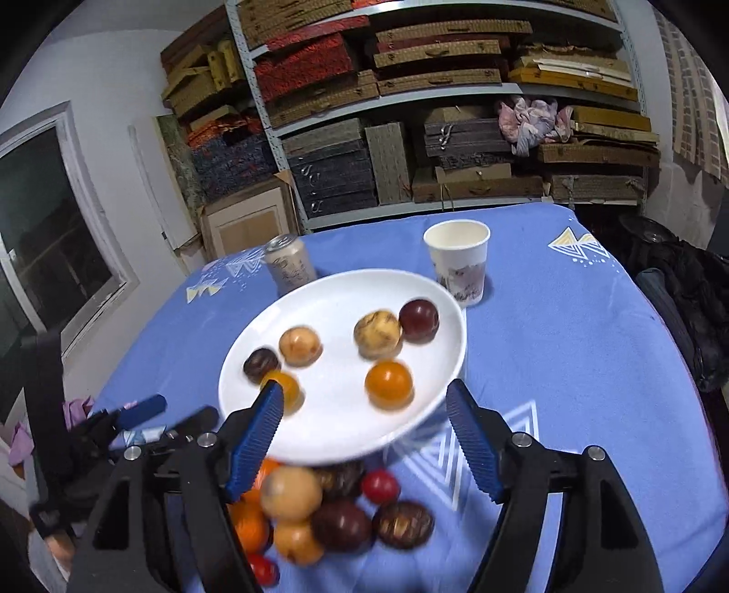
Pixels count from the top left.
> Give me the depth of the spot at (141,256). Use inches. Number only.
42.9
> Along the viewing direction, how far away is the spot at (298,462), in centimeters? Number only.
17.0
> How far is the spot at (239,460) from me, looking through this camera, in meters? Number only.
0.069
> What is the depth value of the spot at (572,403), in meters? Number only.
0.180
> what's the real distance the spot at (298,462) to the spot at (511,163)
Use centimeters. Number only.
137.4
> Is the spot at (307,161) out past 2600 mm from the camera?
no
